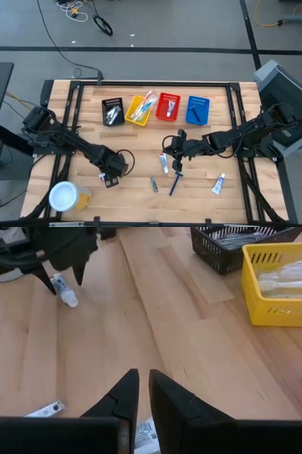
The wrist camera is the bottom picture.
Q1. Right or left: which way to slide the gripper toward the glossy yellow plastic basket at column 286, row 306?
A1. Right!

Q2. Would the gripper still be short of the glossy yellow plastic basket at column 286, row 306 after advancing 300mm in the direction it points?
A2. no

